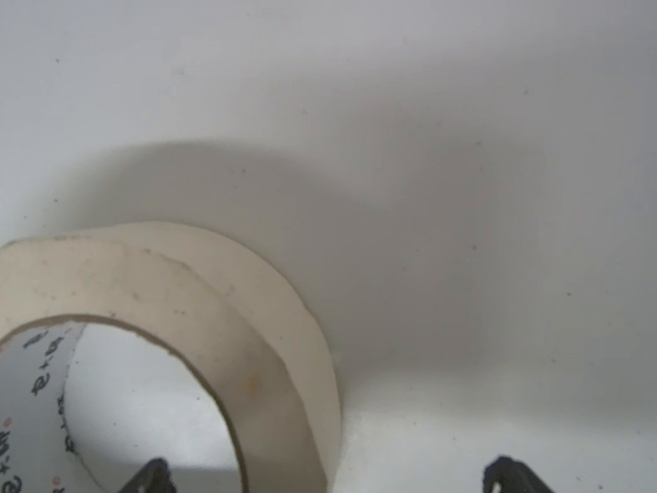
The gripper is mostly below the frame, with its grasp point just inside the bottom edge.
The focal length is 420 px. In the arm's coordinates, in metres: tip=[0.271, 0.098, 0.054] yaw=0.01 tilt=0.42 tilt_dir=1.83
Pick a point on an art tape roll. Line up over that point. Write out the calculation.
Art tape roll: at (0, 483)
Going straight down, the gripper lands at: (346, 441)
Gap right in the image: about -0.099 m
Gap up in the image: about -0.016 m
Image right, in the arm's axes = (cos(yaw), sin(yaw)) = (cos(0.01), sin(0.01)) = (1.000, 0.010)
Image up, in the arm's axes = (-sin(yaw), cos(yaw)) = (-0.010, 1.000)
Move = gap right * image right + gap up * image up = -0.099 * (1.000, 0.010) + (-0.016) * (-0.010, 1.000) = (-0.099, -0.017) m
Target = tip + move = (0.271, 0.098) + (-0.099, -0.017) = (0.172, 0.081) m
Length of the move = sqrt((-0.099)^2 + (-0.017)^2) = 0.100 m
Lined up already (within 0.02 m)? 0.100 >= 0.02, so no
